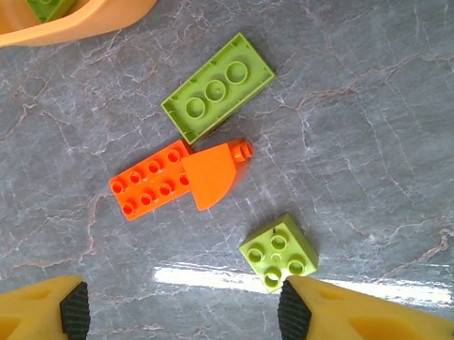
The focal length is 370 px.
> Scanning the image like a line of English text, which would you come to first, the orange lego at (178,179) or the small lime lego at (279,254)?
The orange lego.
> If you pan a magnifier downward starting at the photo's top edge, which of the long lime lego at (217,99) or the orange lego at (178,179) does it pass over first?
The long lime lego.
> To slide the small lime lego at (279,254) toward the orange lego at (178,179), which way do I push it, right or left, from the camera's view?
Left.
